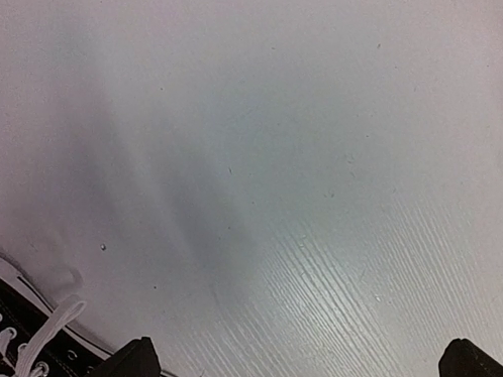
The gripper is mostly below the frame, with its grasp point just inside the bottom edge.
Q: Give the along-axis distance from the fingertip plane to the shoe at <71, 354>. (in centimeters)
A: The shoe at <71, 354>: 4.6 centimeters.
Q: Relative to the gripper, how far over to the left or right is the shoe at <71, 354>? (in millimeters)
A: About 154 millimeters left.
